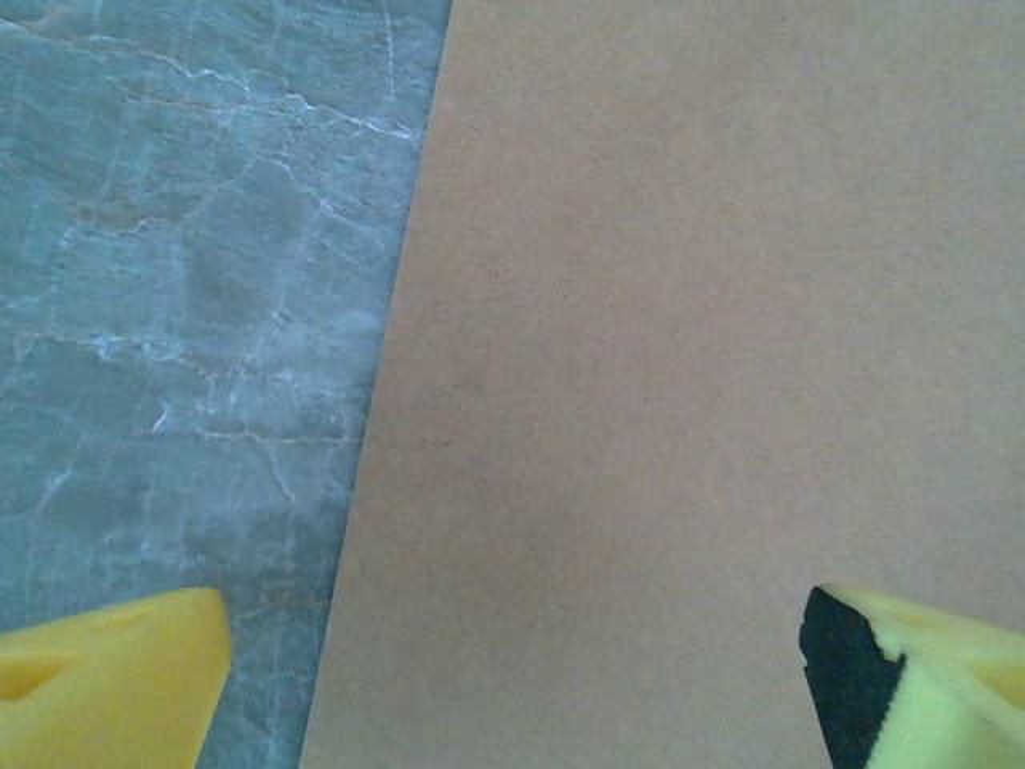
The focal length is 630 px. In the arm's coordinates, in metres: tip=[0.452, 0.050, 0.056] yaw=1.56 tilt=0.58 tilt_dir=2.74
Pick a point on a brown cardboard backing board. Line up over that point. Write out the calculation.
Brown cardboard backing board: pixel (702, 369)
Where the gripper would land: (469, 568)
Gap right in the picture ≈ 0.054 m
Gap up in the picture ≈ 0.043 m
Picture right, in the arm's axes = (cos(yaw), sin(yaw)) = (cos(1.56), sin(1.56)) = (0.011, 1.000)
Picture up, in the arm's axes = (-sin(yaw), cos(yaw)) = (-1.000, 0.011)
Move = gap right × picture right + gap up × picture up = 0.054 × (0.011, 1.000) + 0.043 × (-1.000, 0.011) = (-0.042, 0.054) m
Goal = tip + move = (0.452, 0.050) + (-0.042, 0.054) = (0.410, 0.104) m
Length of the move = √((-0.042)² + 0.054²) = 0.068 m
Lined up to begin with (within 0.02 m)? 0.068 ≥ 0.02, so no
